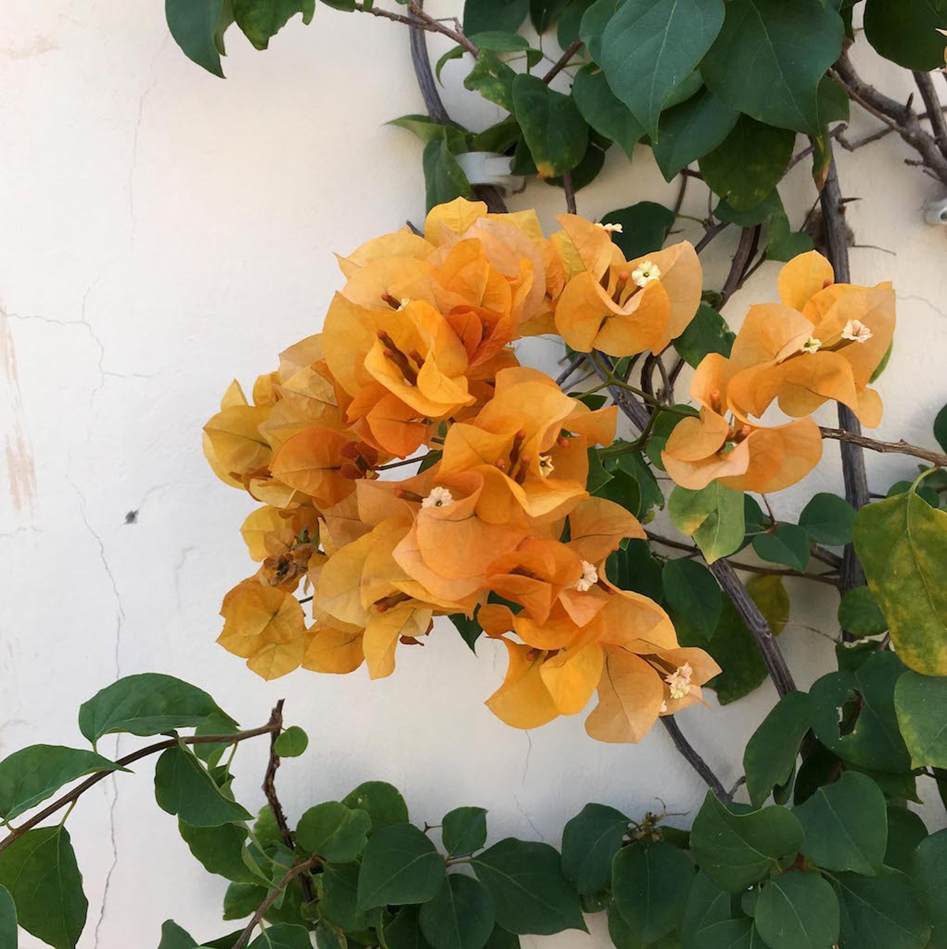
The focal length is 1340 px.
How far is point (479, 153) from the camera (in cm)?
51.3
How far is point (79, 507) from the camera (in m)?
0.52
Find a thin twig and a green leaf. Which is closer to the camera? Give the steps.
Thin twig: at (274, 797), depth ~ 46.6 cm
Green leaf: at (147, 706), depth ~ 38.9 cm
Comparison: 38.9 < 46.6
Closer: green leaf
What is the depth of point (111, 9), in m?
0.51
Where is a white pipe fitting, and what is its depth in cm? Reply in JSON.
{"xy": [490, 170], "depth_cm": 51.4}
